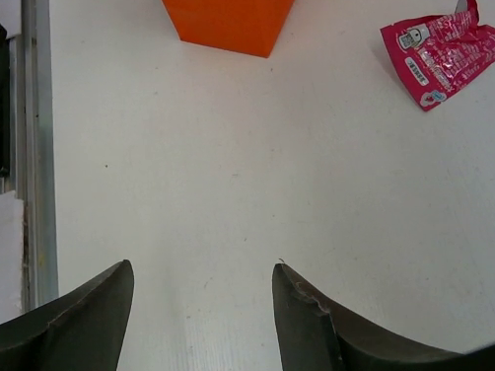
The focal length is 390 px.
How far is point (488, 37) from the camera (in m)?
0.352
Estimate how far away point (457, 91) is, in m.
0.356
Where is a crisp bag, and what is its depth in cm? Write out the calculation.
Location: (438, 51)
Opposite edges: (429, 17), (471, 80)
Span in pixels = √((471 - 429)² + (80 - 17)²) = 76 px
Actual span ≈ 7.1 cm
Distance = focal length · actual span / span in pixels = 390 · 7.1 / 76 = 36.4 cm
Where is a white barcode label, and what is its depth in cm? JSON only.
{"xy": [422, 80], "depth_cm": 36.2}
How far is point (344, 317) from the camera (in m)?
0.093
